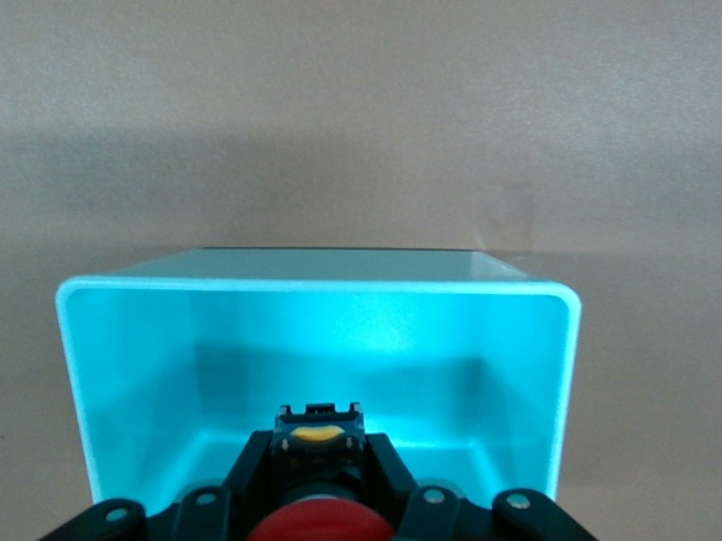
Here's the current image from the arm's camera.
Can you tell if pixel <266, 63> is closer to the camera than the red cap at <312, 537>? Answer yes or no.
no

What's the as-the-crow-flies distance from the red cap at <312, 537> to the open cyan box at <115, 383>? Use a full sentence.
The distance of the red cap at <312, 537> from the open cyan box at <115, 383> is about 3.8 in.

I want to know how far the open cyan box at <115, 383> is from the camera. Use a full sentence.
The open cyan box at <115, 383> is at a depth of 6.3 in.

ok so pixel <529, 498> and pixel <98, 218>, which one is further away from the camera in this shot
Use a full sentence.
Comparing pixel <529, 498> with pixel <98, 218>, the object at greater depth is pixel <98, 218>.

Guess how far pixel <475, 167> is from the lens. Use a full sentence.
The distance from the camera to pixel <475, 167> is 7.6 in.

depth from camera for pixel <336, 239>
Use a full sentence.
Along the camera's viewing axis, pixel <336, 239> is 7.9 in out.

Which sits in front relative to the camera, pixel <249, 62> or pixel <608, 409>? Use a full sentence.
Measured from the camera, the closer of pixel <249, 62> and pixel <608, 409> is pixel <249, 62>.

Determine the distance from pixel <266, 63> to pixel <529, 498>. Use a full sentence.
Pixel <266, 63> and pixel <529, 498> are 6.7 in apart.

